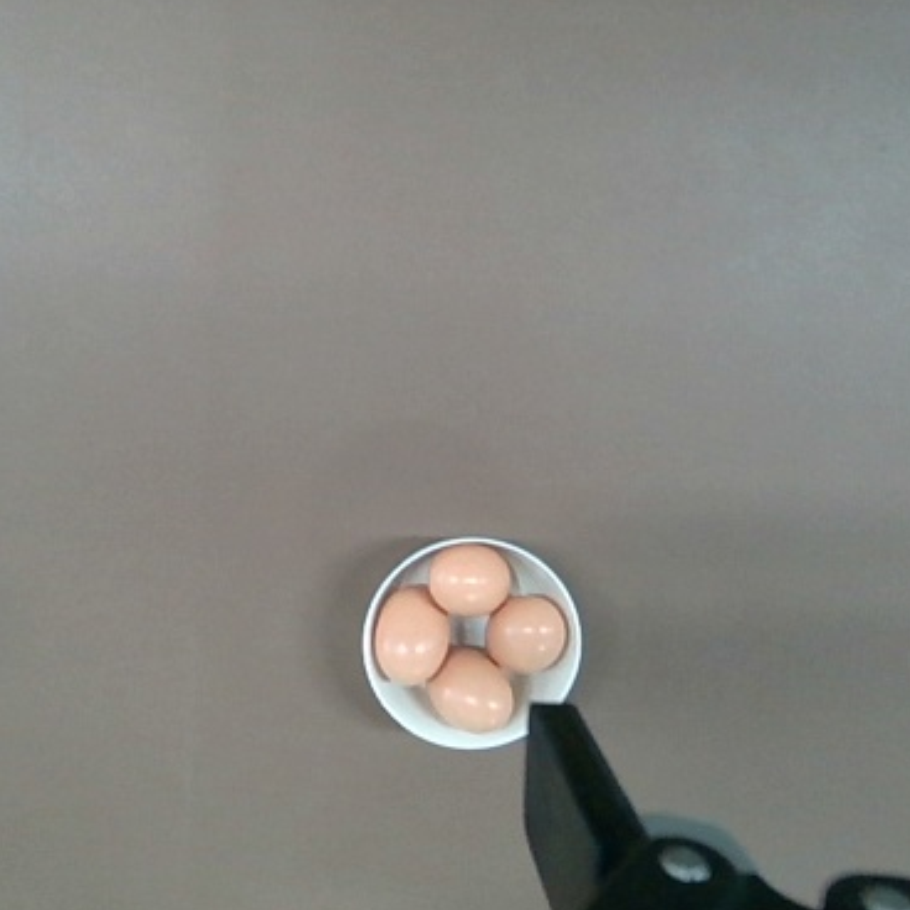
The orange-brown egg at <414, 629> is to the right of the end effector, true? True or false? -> true
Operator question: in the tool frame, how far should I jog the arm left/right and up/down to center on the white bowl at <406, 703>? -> 6.3 cm right, 16.3 cm down
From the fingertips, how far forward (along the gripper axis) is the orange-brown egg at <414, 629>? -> 34.3 cm
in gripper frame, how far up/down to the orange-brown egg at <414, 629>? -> 11.9 cm down
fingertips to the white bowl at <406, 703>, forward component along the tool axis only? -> 34.7 cm
